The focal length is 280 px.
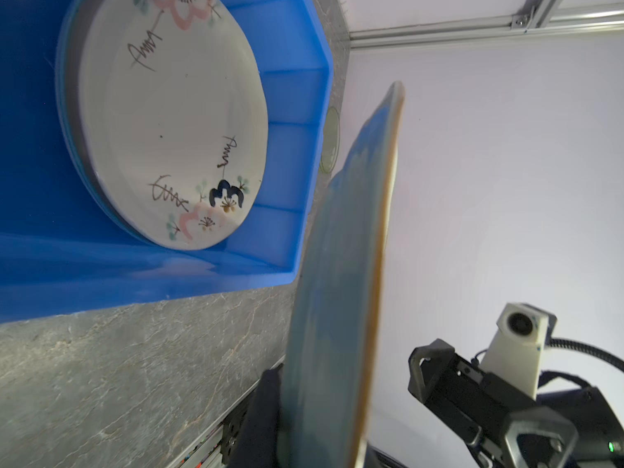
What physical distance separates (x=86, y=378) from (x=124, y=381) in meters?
0.036

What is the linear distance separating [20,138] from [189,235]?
0.119m

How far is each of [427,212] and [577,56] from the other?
1.346 feet

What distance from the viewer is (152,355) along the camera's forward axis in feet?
0.863

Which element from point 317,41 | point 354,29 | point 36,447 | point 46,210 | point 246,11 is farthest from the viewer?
point 354,29

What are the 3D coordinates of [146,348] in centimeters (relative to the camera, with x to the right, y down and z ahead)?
(-15.7, 10.1, 25.5)

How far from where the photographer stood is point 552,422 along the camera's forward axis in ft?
0.735

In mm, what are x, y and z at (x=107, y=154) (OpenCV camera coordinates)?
(-122, -44, 157)

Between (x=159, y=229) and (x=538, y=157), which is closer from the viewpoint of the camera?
(x=159, y=229)

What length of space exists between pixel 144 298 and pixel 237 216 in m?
0.168

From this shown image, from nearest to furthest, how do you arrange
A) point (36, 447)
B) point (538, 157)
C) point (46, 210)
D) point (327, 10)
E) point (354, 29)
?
point (46, 210)
point (36, 447)
point (327, 10)
point (538, 157)
point (354, 29)

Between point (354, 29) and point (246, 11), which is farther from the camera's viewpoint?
point (354, 29)

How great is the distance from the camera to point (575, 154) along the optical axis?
0.614 m

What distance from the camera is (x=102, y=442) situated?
0.229 meters

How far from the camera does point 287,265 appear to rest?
308 millimetres

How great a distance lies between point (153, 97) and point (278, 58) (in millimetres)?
170

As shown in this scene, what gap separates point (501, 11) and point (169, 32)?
724 mm

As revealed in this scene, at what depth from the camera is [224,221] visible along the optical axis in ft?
0.910

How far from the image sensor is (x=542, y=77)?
626mm

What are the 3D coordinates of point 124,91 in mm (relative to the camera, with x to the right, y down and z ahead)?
(-116, -82, 163)

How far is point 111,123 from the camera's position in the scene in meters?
0.157

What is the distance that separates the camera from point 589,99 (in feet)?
1.977
